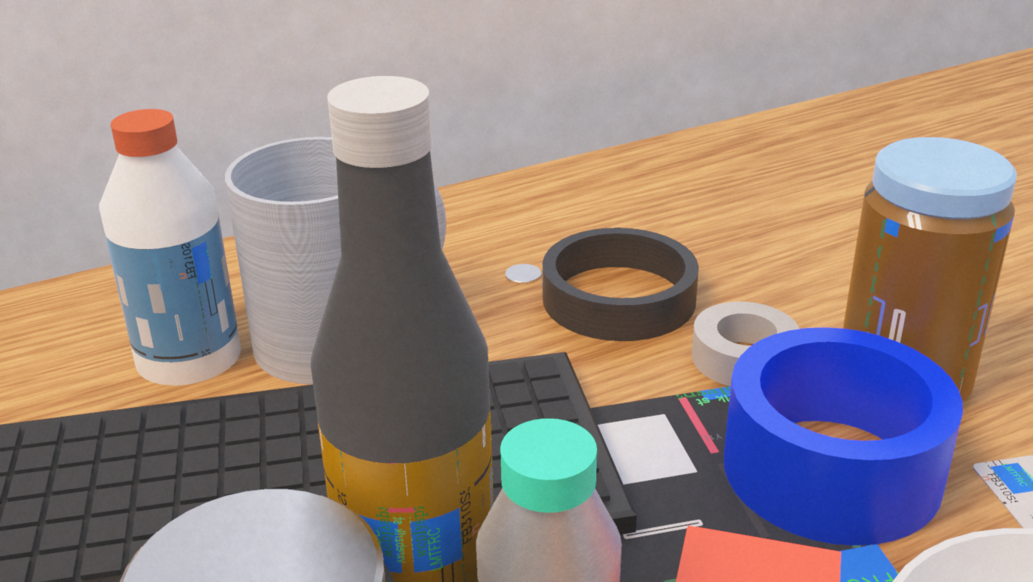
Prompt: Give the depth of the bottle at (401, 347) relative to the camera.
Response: About 355 mm

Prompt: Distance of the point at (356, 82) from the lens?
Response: About 345 mm

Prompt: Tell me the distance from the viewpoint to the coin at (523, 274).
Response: About 701 mm

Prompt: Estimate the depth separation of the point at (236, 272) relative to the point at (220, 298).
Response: About 109 mm

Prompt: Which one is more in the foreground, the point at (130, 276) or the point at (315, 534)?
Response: The point at (315, 534)

